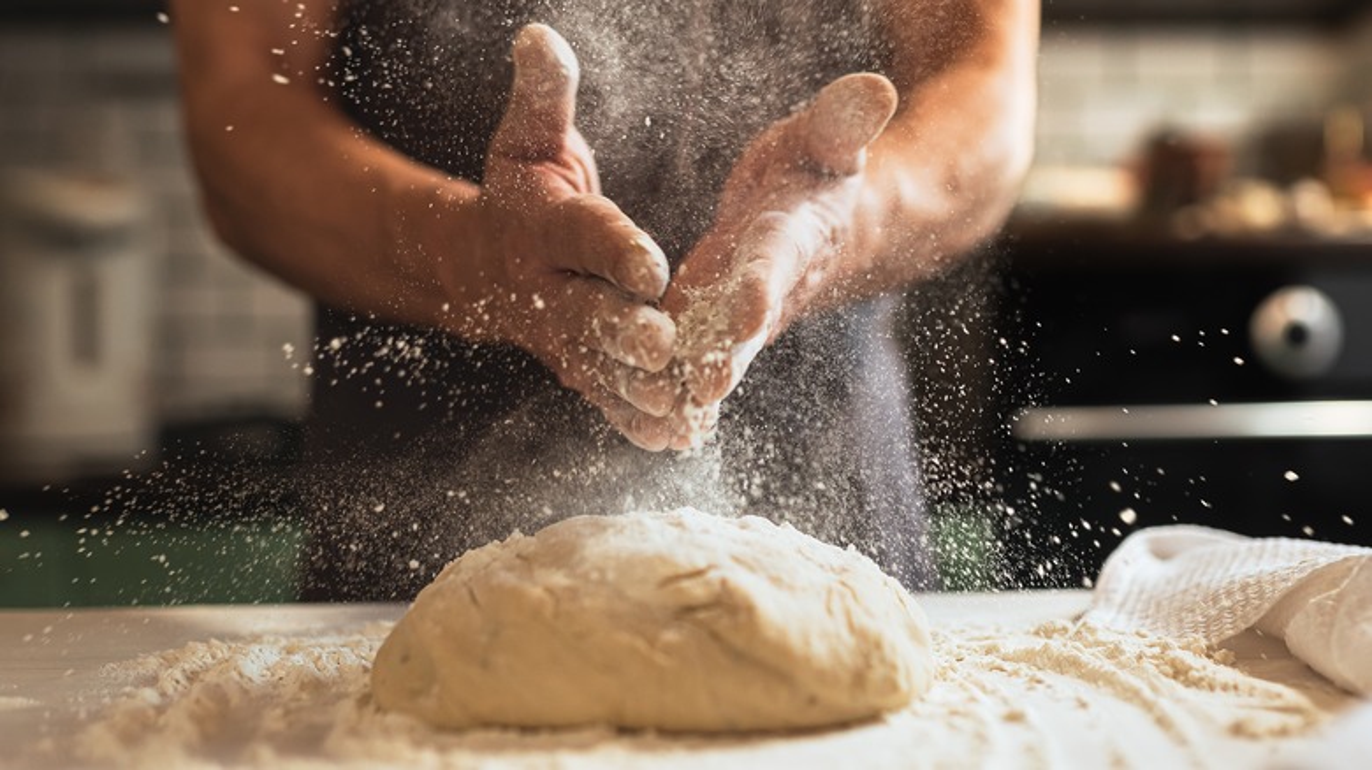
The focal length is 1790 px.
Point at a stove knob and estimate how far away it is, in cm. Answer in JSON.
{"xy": [1297, 333], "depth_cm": 101.4}
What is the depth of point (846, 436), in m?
0.675
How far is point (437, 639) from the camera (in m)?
0.505
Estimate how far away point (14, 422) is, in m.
1.048
